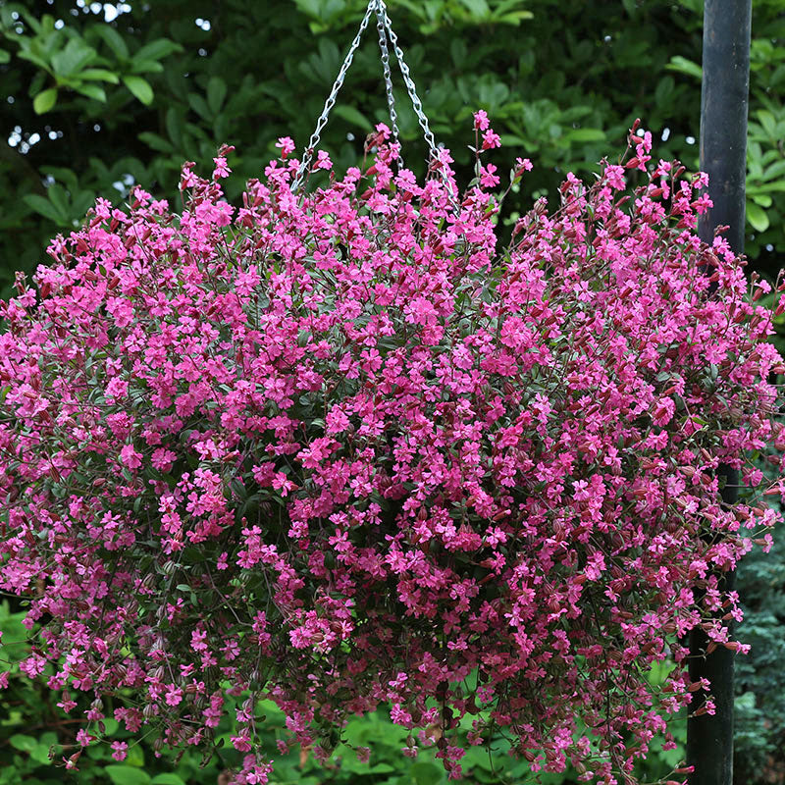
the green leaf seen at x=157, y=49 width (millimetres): 30
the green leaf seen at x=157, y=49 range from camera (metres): 2.244
